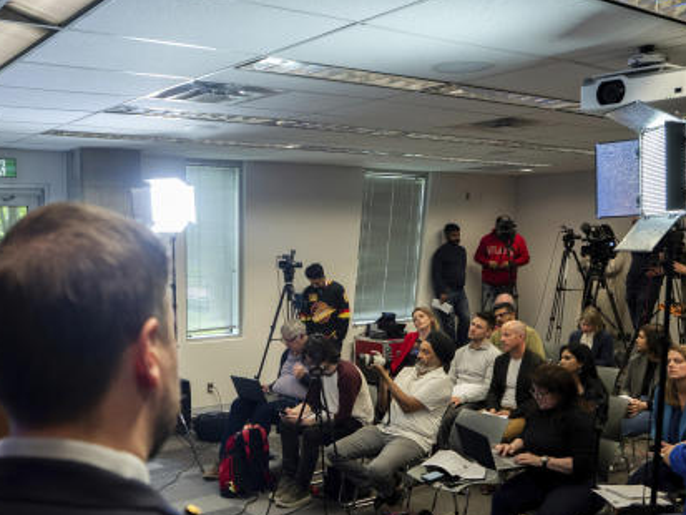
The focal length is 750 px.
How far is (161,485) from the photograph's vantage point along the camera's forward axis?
16.8 feet

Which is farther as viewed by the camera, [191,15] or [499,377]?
[499,377]

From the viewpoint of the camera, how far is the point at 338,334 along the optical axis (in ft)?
24.5

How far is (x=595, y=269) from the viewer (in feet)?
26.3

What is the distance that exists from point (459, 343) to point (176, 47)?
7364 mm

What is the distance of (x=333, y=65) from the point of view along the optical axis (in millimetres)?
4054

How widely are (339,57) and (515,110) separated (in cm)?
209

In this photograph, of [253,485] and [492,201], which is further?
[492,201]

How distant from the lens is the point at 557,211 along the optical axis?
39.1ft

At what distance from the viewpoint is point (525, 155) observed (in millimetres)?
8719

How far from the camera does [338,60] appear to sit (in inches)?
155

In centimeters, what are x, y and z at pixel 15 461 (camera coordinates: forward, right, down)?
(59, -28, 17)

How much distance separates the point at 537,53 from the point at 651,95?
532 mm

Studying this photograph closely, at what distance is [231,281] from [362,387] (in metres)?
4.02

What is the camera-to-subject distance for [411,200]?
11.1m

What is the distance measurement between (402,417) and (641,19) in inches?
99.4

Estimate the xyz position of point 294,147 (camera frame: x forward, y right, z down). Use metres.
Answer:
(7.58, -0.52, -1.06)

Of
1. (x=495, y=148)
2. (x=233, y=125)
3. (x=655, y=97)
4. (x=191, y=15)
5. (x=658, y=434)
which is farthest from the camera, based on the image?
(x=495, y=148)

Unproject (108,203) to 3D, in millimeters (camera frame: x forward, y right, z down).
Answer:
(7261, -2342, -539)

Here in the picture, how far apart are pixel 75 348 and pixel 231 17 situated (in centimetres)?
266

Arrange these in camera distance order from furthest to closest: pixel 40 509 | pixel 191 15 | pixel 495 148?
pixel 495 148
pixel 191 15
pixel 40 509

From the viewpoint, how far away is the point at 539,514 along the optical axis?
3.73 m

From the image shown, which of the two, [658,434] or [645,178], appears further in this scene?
[645,178]
